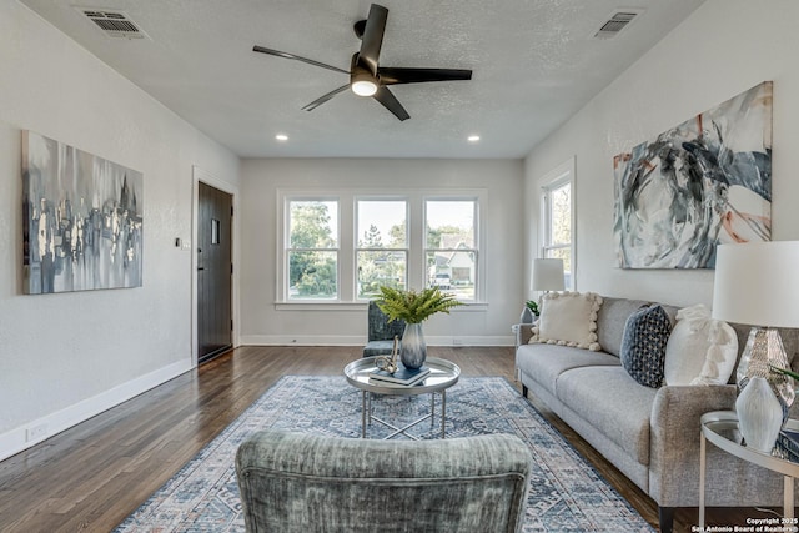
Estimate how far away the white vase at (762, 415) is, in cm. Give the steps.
Edge pixels: (753, 376), (769, 454)
Real size ≈ 27.3 cm
Size in the image = √((769 − 753)² + (454 − 376)²) = 80 px
Focal length ≈ 400 px
Depth = focal length × real size ÷ size in the image = 400 × 27.3 ÷ 80 = 136.5 cm
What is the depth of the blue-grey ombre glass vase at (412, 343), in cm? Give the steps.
Edge pixels: (412, 323), (412, 369)
Real size ≈ 30.6 cm
Size in the image = 369 − 323 = 46 px
Depth = focal length × real size ÷ size in the image = 400 × 30.6 ÷ 46 = 266.1 cm
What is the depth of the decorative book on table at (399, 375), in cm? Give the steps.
Edge pixels: (369, 373), (427, 376)
Real size ≈ 36.3 cm
Size in the image = √((427 − 369)² + (376 − 373)²) = 58 px
Depth = focal length × real size ÷ size in the image = 400 × 36.3 ÷ 58 = 250.3 cm
